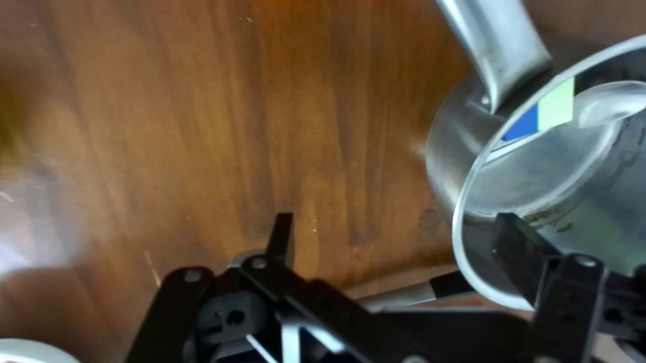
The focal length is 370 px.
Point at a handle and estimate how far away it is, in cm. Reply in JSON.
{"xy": [490, 23], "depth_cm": 12.6}
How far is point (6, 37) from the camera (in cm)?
18.9
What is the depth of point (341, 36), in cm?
20.7
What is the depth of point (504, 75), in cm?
14.0
